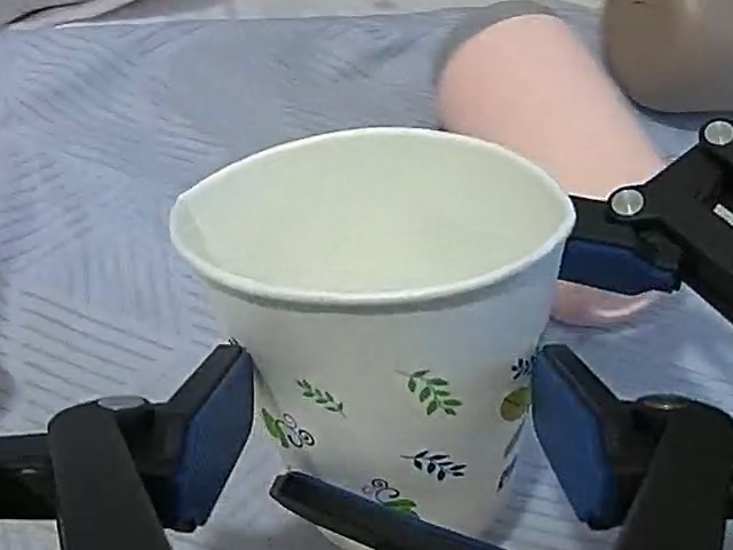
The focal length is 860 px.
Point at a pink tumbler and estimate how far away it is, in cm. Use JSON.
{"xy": [518, 84], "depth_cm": 28.3}
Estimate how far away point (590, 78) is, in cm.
28.4
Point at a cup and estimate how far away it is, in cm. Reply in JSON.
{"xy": [377, 398], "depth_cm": 13.4}
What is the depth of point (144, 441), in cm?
10.0
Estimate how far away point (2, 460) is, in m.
0.089
